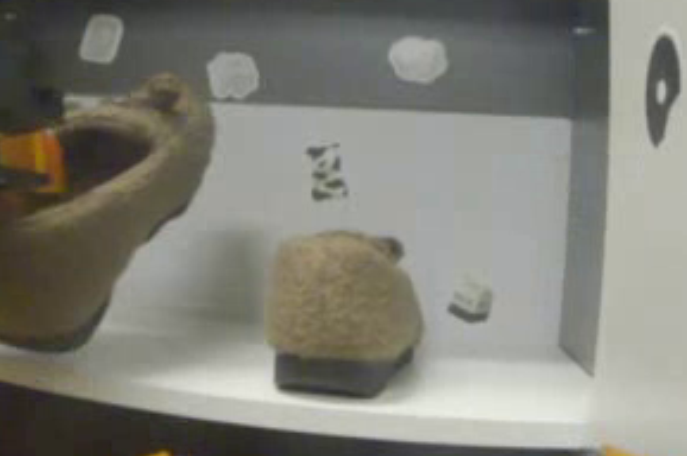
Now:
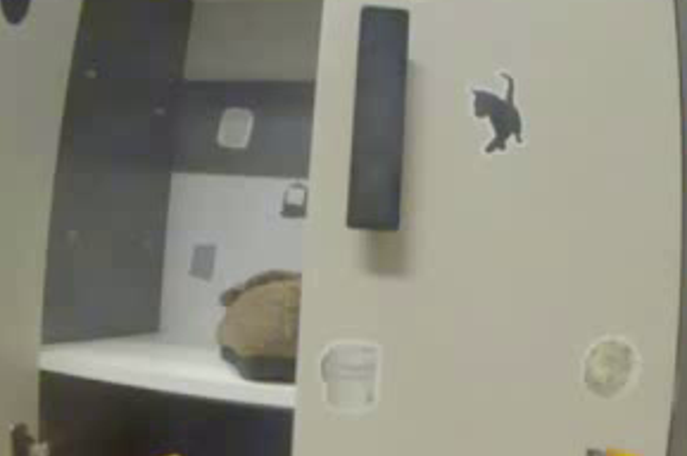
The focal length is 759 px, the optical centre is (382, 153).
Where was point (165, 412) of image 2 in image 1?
[13, 388]
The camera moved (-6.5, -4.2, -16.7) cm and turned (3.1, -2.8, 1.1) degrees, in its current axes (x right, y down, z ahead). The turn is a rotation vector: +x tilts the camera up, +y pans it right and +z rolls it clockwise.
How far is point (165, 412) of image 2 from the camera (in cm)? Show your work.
Match in image 1: (13, 388)
Lens distortion: too large to triangulate
Depth: about 79.4 cm
